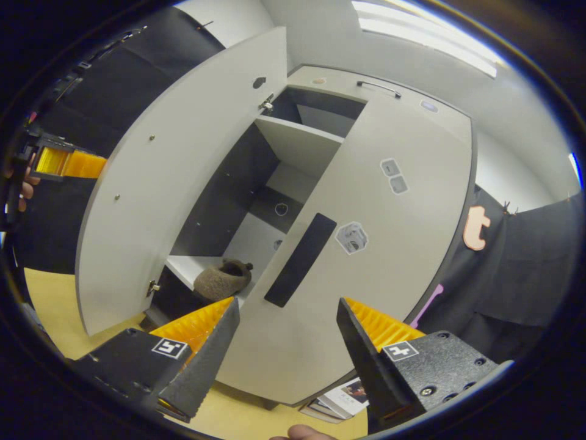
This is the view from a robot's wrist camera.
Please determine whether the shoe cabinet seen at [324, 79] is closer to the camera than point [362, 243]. No.
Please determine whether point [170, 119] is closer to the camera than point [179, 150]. Yes.
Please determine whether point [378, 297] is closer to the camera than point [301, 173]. Yes.
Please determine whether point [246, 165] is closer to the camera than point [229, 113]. No.
